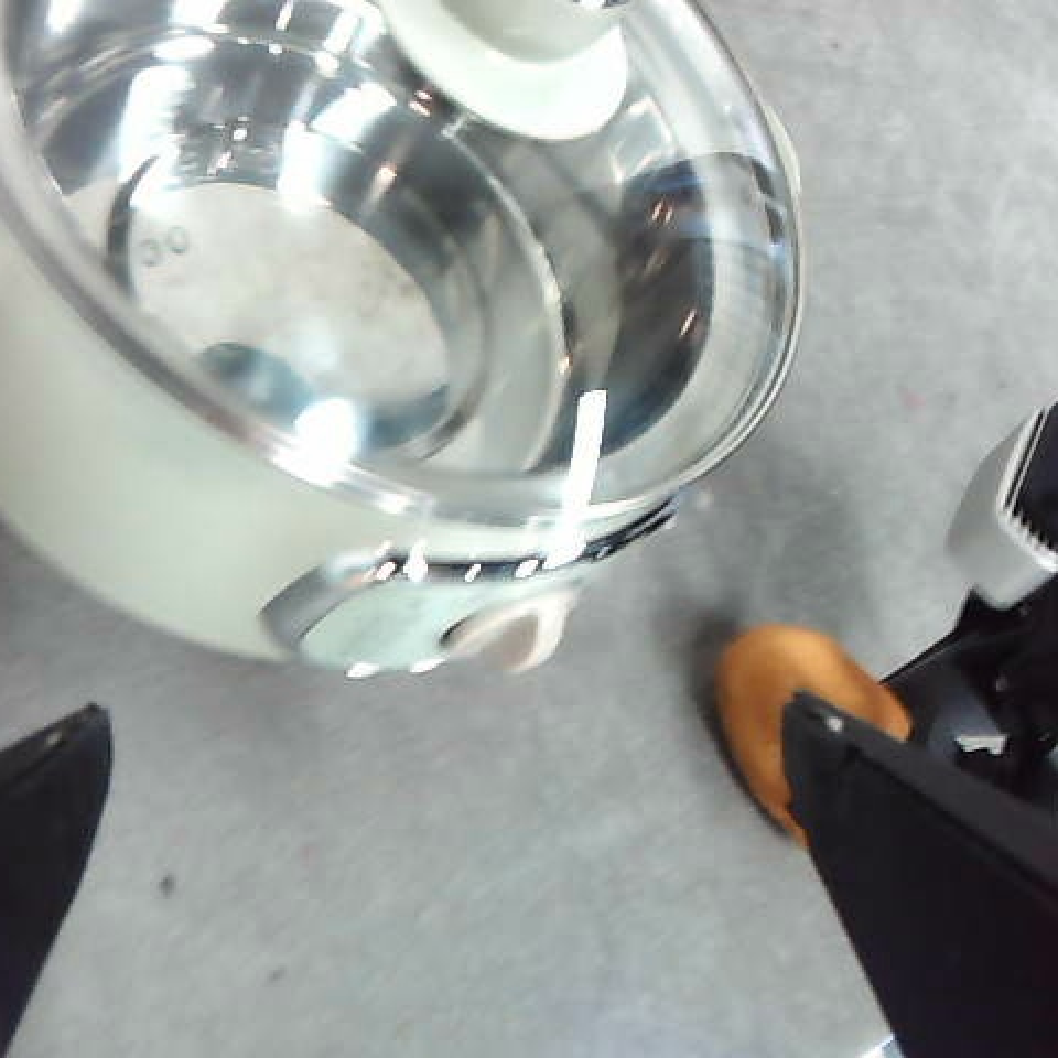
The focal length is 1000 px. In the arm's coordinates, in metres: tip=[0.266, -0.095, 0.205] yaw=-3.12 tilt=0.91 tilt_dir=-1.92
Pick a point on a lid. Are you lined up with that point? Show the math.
Lid: pixel (468, 309)
Spot straight below the gripper: (164, 900)
Error right in the image ≈ 0.081 m
Error up in the image ≈ 0.210 m
Image right, in the arm's axes = (cos(yaw), sin(yaw)) = (cos(-3.12), sin(-3.12)) = (-1.000, -0.022)
Image up, in the arm's axes = (-sin(yaw), cos(yaw)) = (0.022, -1.000)
Move = error right · image right + error up · image up = 0.081 · (-1.000, -0.022) + 0.210 · (0.022, -1.000) = (-0.076, -0.212) m
Goal = tip + move = (0.266, -0.095) + (-0.076, -0.212) = (0.190, -0.307) m
Distance to move = √((-0.076)² + (-0.212)²) = 0.225 m
Lined up (within 0.02 m)? 0.225 ≥ 0.02, so no
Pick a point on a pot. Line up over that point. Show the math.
Pot: pixel (327, 329)
Spot straight below the gripper: (164, 900)
Error right in the image ≈ 0.030 m
Error up in the image ≈ 0.195 m
Image right, in the arm's axes = (cos(yaw), sin(yaw)) = (cos(-3.12), sin(-3.12)) = (-1.000, -0.022)
Image up, in the arm's axes = (-sin(yaw), cos(yaw)) = (0.022, -1.000)
Move = error right · image right + error up · image up = 0.030 · (-1.000, -0.022) + 0.195 · (0.022, -1.000) = (-0.026, -0.196) m
Goal = tip + move = (0.266, -0.095) + (-0.026, -0.196) = (0.240, -0.291) m
Distance to move = √((-0.026)² + (-0.196)²) = 0.198 m
Lined up before the move (within 0.02 m)? 0.198 ≥ 0.02, so no
